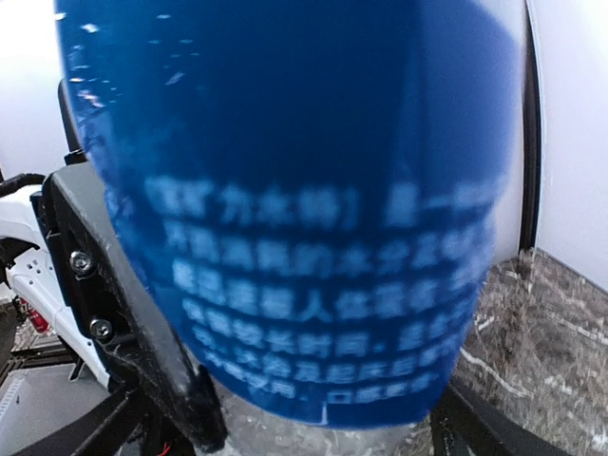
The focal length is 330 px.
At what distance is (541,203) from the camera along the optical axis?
0.572 metres

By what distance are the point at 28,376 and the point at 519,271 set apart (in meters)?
1.062

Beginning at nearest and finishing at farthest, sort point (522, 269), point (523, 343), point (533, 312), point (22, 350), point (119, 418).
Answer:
point (119, 418) < point (523, 343) < point (533, 312) < point (522, 269) < point (22, 350)

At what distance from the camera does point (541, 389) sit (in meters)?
0.303

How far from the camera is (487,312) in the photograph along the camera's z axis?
466mm

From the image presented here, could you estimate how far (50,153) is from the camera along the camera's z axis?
420mm

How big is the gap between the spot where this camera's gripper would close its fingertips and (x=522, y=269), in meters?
0.628

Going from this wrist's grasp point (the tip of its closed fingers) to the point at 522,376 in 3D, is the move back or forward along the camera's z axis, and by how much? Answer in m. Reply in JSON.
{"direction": "forward", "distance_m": 0.239}

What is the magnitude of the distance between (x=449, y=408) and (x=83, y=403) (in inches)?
23.80

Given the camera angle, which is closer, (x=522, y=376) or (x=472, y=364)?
(x=522, y=376)

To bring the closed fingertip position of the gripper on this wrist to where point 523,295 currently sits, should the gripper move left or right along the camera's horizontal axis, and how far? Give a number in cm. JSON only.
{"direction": "right", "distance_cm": 40.2}

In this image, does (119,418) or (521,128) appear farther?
(521,128)

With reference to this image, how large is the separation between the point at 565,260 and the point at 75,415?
38.78 inches

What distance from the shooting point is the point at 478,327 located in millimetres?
444

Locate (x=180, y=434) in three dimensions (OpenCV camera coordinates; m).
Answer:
(-0.154, 0.278, 0.362)

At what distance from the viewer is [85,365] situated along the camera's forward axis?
525 mm

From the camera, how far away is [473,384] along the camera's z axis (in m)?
0.354

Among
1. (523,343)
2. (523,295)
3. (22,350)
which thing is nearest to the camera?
(523,343)

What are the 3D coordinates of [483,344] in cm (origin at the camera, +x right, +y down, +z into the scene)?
(28.1, 17.2, 41.0)

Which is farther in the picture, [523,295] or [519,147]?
[519,147]

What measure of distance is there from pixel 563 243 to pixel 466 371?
39.3cm

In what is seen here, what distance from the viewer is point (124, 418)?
0.068m

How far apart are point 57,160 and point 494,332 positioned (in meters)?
0.750

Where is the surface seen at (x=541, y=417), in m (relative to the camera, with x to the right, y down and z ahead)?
(0.298, 0.228, 0.269)

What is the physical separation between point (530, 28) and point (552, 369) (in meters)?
0.604

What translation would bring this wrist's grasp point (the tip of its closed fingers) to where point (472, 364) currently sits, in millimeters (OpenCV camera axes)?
(249, 138, 290)

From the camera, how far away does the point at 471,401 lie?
7.0 cm
